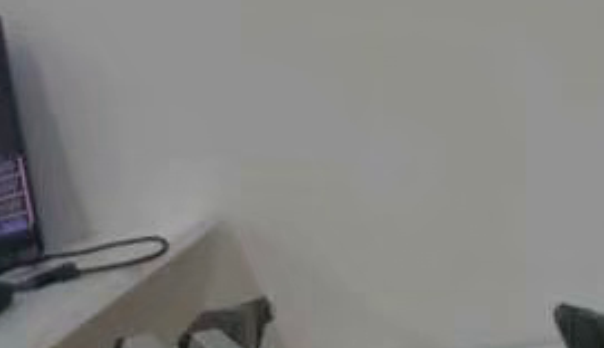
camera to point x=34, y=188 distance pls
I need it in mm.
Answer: 891 mm.
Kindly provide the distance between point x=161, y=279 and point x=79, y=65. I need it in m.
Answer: 0.256 m.
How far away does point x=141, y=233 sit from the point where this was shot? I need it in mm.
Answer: 846 mm.
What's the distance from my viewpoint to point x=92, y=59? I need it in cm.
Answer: 84.4 cm.
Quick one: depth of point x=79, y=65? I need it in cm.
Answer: 85.1 cm.
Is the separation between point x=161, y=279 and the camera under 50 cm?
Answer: Nope.
